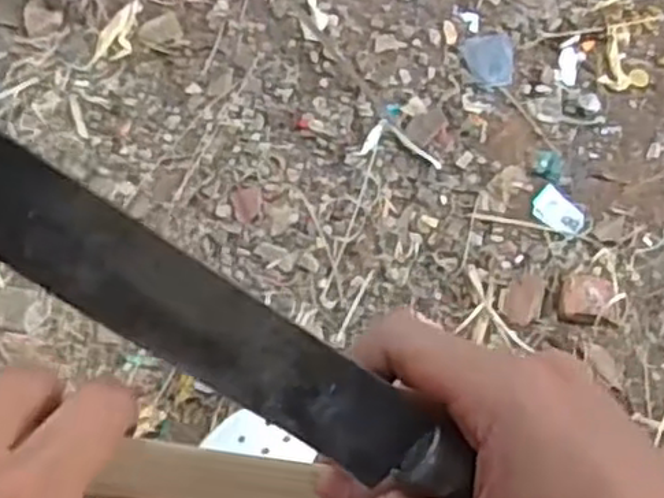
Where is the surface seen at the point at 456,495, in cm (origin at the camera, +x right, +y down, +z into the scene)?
(3.5, 6.9, 23.5)

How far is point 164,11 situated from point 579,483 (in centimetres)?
151.8

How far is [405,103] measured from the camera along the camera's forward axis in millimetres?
1503

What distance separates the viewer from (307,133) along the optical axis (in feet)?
4.82

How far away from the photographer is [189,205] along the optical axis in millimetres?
1398

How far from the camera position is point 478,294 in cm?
130.6

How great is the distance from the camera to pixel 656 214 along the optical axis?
4.515 feet

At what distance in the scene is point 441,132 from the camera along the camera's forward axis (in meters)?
1.46

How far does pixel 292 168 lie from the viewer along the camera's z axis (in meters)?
1.43

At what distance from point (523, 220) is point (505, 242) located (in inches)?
2.09

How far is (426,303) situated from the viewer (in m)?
1.30

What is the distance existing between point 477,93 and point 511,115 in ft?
0.24

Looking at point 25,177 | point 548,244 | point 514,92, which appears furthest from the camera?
point 514,92

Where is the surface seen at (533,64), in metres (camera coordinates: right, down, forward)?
(0.364, -0.331, 1.535)

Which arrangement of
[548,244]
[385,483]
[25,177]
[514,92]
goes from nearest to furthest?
[25,177] < [385,483] < [548,244] < [514,92]

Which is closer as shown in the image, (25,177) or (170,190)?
(25,177)

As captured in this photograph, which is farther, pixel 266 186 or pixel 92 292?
pixel 266 186

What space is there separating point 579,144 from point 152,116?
72.5cm

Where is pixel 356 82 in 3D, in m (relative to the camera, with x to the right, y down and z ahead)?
(0.047, -0.291, 1.531)

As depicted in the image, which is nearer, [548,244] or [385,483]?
[385,483]

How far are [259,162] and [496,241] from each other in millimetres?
408

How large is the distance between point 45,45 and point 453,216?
2.544 ft

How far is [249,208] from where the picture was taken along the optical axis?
1388mm
